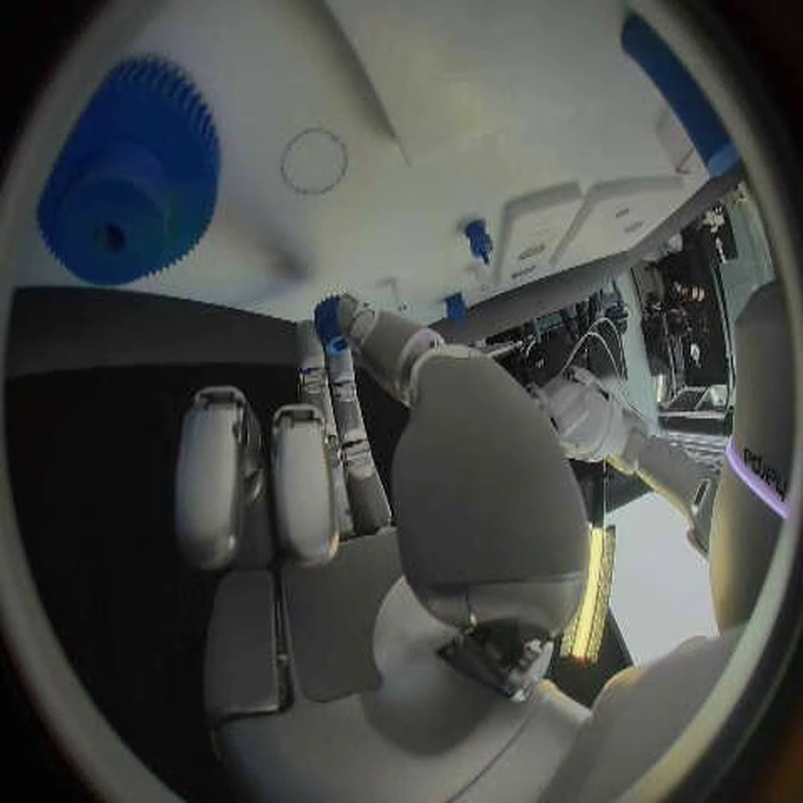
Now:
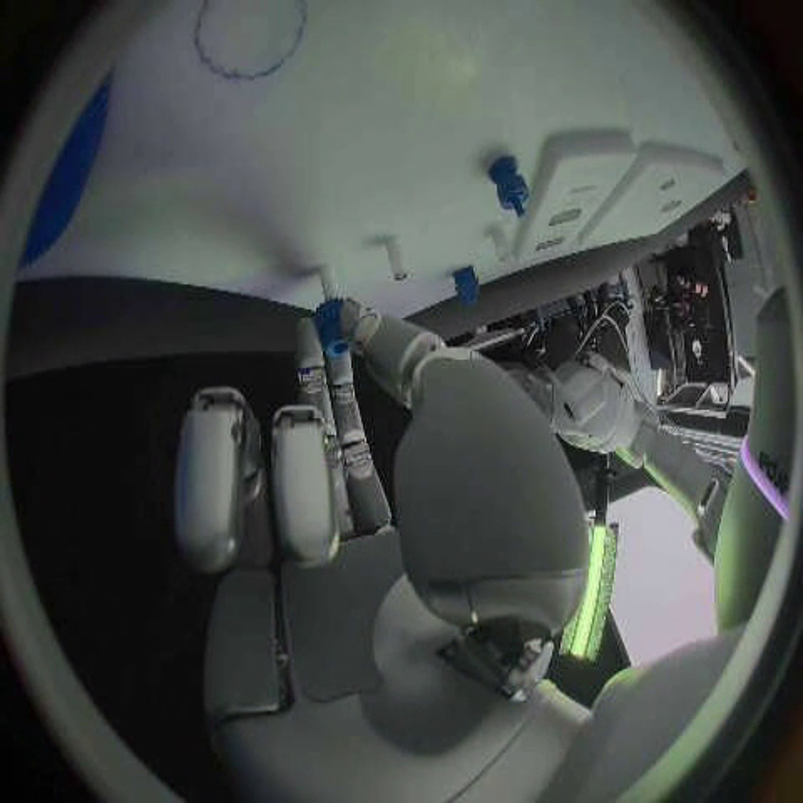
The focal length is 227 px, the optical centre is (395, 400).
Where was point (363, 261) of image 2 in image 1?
[372, 296]
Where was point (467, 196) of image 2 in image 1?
[449, 248]
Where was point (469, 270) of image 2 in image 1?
[457, 296]
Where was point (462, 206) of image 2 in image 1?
[445, 255]
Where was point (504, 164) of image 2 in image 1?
[476, 225]
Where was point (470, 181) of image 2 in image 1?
[448, 238]
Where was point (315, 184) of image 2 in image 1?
[343, 250]
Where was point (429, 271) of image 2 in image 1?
[424, 300]
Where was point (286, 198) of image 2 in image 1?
[323, 258]
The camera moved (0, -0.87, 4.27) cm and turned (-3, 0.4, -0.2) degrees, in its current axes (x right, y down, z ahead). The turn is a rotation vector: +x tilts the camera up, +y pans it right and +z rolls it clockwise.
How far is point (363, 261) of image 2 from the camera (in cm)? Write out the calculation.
Same point in image 1: (372, 296)
Lens distortion: too large to triangulate
Estimated depth ≈ 12.7 cm
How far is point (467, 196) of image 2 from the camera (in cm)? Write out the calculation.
Same point in image 1: (449, 248)
Lens distortion: too large to triangulate
Estimated depth ≈ 9.3 cm
